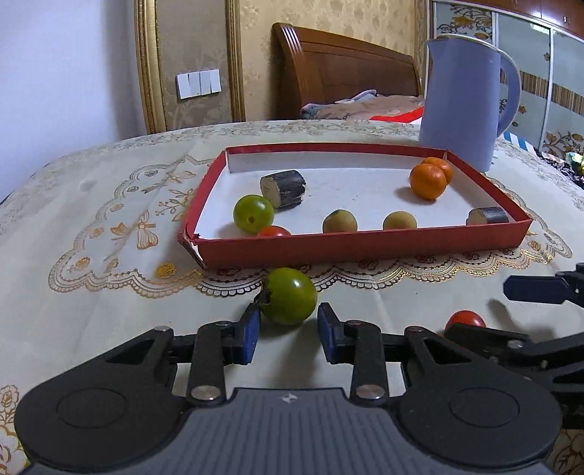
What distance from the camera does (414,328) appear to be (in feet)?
0.31

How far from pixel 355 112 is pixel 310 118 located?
0.633 feet

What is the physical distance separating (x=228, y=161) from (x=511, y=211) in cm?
34.8

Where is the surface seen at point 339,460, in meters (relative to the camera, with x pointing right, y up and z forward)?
(0.009, -0.041, 0.039)

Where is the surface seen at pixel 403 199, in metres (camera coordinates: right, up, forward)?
(0.126, 0.043, 0.297)

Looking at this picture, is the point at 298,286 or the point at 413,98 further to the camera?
the point at 413,98

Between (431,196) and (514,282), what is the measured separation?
15.2 centimetres

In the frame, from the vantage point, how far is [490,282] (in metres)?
0.19

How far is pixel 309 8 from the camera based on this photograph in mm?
1105

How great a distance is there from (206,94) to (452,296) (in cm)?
100.6

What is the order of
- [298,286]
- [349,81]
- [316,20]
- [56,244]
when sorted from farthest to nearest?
[349,81] → [316,20] → [56,244] → [298,286]

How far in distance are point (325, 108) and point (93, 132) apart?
3.030ft

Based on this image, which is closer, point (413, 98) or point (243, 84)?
point (243, 84)

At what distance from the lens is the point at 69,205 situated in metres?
0.31

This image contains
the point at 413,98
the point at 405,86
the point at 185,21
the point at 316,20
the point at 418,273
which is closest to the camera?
the point at 418,273

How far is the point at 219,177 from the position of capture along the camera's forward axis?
30.7 cm

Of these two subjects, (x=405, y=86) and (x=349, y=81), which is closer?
(x=349, y=81)

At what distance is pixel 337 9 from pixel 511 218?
1677 millimetres

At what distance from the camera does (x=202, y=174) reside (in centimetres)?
36.6

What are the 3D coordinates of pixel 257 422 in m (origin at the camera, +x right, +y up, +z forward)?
(-0.007, -0.039, 0.050)

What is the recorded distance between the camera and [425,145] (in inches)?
17.79

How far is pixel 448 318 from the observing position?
16.7cm

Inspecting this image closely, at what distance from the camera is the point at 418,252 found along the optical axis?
213 mm
